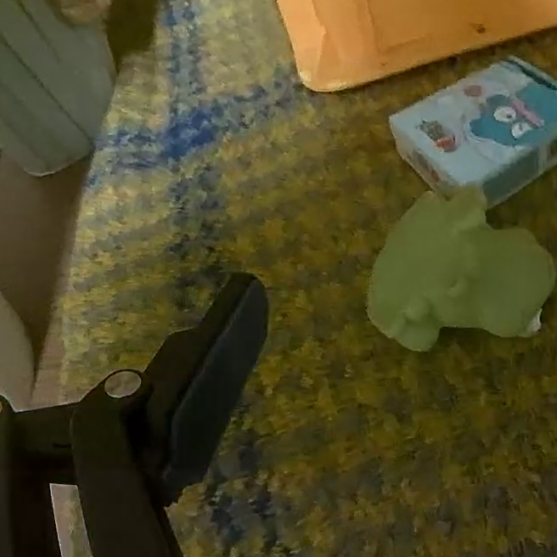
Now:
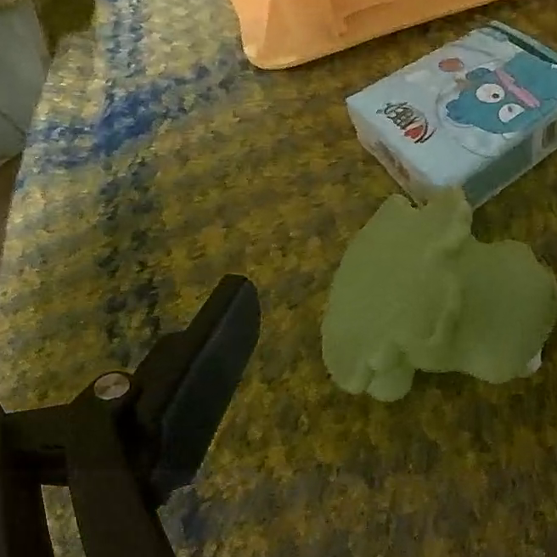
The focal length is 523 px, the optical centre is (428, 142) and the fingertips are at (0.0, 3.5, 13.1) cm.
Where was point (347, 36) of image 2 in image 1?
[388, 66]
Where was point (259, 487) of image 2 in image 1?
[308, 424]
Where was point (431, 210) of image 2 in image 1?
[456, 202]
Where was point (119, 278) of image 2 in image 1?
[189, 261]
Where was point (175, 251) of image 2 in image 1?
[239, 239]
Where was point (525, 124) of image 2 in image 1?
[532, 139]
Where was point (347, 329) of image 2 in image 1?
[387, 296]
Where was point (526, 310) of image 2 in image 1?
[528, 280]
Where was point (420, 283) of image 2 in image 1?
[445, 256]
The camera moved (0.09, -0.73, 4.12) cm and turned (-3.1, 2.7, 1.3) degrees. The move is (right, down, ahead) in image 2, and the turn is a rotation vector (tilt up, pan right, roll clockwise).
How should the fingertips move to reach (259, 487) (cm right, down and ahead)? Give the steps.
Match in image 1: (308, 424)
Lens distortion: too large to triangulate
Depth by eye: about 11.3 cm
Right of the camera: about -4.5 cm
Down from the camera: about 9.3 cm
Offset = (right, down, depth) - fingertips = (-4.5, 9.3, 11.3) - (0.0, 3.5, 13.1) = (-4.5, 5.8, -1.8) cm
Between the fingers? no
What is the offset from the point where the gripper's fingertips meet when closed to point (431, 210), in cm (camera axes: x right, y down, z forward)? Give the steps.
Match in image 1: (456, 202)
Lens distortion: small
With the camera's turn undone = (456, 202) rotated by (3.1, -2.7, -1.3) degrees = (432, 173)
Parallax in y = 173 - 210 = -37 px
Pixels from centre = 173 - 142 = 31 px
Depth = (focal length * move down - pixels from centre * move ahead) / parallax = (523 * (-0.73) - 31 * 4.12) / (-37) = (-381.79 - 127.72) / (-37) = -509.51 / (-37) = 13.8 cm
Right of the camera = (x - centre x) * depth / focal length = (431 - 428) * 13.8 / 523 = 0.1 cm
Down from the camera = (y - centre y) * depth / focal length = (210 - 142) * 13.8 / 523 = 1.8 cm
Offset = (right, down, depth) - fingertips = (0.1, 1.8, 13.8) - (0.0, 3.5, 13.1) = (0.1, -1.7, 0.7) cm
Between the fingers? maybe
